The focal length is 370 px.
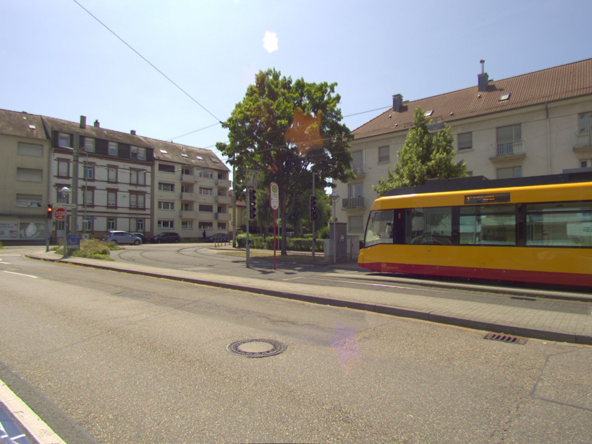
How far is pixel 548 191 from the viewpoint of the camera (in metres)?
10.6

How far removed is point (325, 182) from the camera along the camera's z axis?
2427 cm

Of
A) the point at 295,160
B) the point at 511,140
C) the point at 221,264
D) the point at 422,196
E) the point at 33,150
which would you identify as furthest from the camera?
the point at 33,150

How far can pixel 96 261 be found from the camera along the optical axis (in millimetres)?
17597

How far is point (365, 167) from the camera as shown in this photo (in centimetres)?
3315

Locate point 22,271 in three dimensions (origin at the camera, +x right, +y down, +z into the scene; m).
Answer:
(-10.33, 1.80, 13.51)

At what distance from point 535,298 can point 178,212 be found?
174 ft

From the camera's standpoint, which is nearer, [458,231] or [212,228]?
[458,231]

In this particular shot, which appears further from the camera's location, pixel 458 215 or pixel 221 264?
pixel 221 264

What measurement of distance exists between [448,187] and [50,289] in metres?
12.1

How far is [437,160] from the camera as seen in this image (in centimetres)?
1683

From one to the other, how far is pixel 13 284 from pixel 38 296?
2.91 m

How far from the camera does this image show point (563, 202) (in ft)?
40.1

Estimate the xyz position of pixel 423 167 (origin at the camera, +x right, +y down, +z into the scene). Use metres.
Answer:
(5.58, -2.31, 16.51)

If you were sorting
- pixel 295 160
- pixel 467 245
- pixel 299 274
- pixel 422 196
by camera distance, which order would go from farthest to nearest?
pixel 295 160, pixel 299 274, pixel 422 196, pixel 467 245

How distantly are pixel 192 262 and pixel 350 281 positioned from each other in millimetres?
10592

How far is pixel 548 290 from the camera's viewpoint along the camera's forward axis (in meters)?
9.78

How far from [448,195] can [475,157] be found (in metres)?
17.8

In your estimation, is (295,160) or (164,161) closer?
(295,160)

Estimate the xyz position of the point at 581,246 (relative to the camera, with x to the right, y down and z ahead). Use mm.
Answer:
(7517, 619, 10052)

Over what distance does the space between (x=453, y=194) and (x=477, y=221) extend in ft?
8.57

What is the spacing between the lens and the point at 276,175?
77.2 ft

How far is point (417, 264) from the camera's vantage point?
41.7 feet
